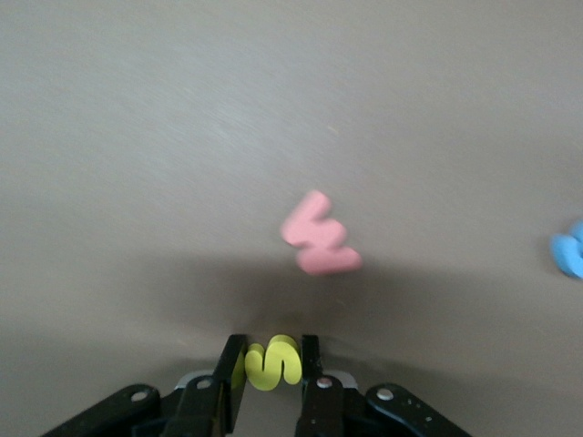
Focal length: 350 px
Now find how far the spot at (202, 223) is from the spot at (99, 315). I need it in inches.
=> 2.4 inches
Looking at this photo, what's the depth of the spot at (356, 148) (inches)?
=> 6.1 inches
What's the distance to the spot at (99, 315) from the camera position (inches)?
=> 6.1 inches
Please tell me the depth of the spot at (12, 227) as seen from the camera. I need it in inches.
=> 6.0 inches
What's the depth of the spot at (136, 340) in this frame (inches)?
=> 6.2 inches
How far is the spot at (37, 160) from where the picture was taken (inches)?
=> 5.9 inches
